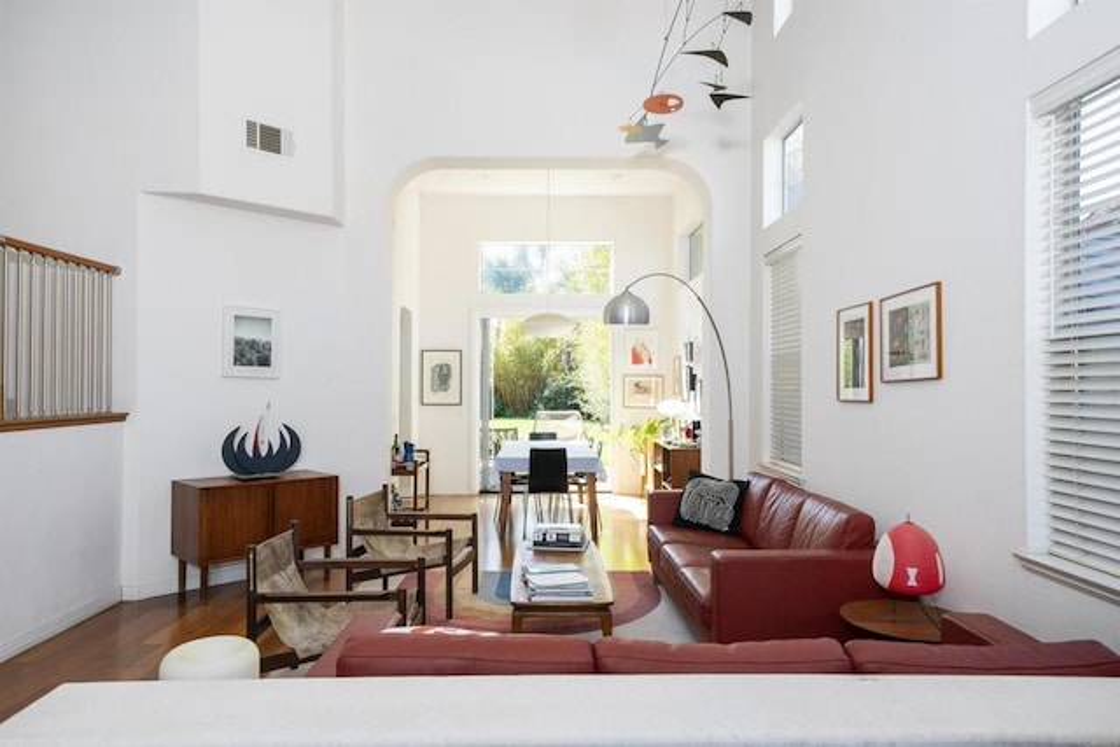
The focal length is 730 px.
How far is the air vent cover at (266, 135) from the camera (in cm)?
521.7
